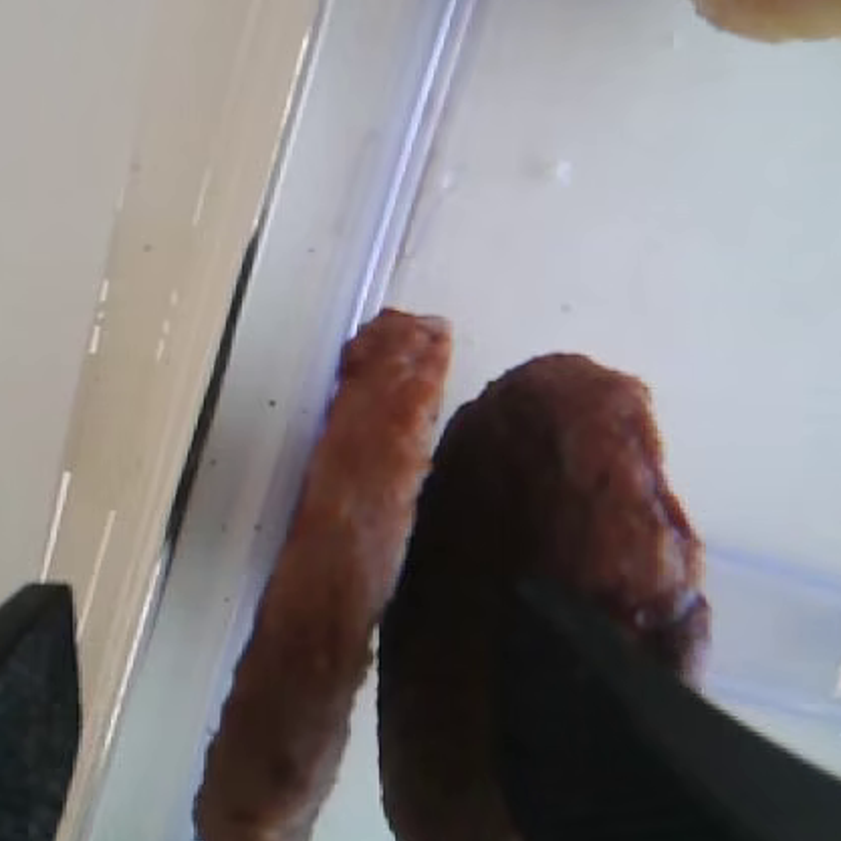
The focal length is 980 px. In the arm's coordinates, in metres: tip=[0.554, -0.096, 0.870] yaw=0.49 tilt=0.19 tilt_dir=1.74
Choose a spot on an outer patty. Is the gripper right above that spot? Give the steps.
Outer patty: pixel (577, 478)
Spot straight below the gripper: (288, 647)
Offset right in the picture ≈ 0.038 m
Offset up in the picture ≈ 0.020 m
Picture right, in the arm's axes = (cos(yaw), sin(yaw)) = (cos(0.49), sin(0.49)) = (0.882, 0.471)
Picture up, in the arm's axes = (-sin(yaw), cos(yaw)) = (-0.471, 0.882)
Move = offset right * picture right + offset up * picture up = 0.038 * (0.882, 0.471) + 0.020 * (-0.471, 0.882) = (0.024, 0.036) m
Target = tip + move = (0.554, -0.096) + (0.024, 0.036) = (0.578, -0.060) m
Length of the move = sqrt(0.024^2 + 0.036^2) = 0.043 m
Lined up (within 0.02 m)? 0.043 >= 0.02, so no
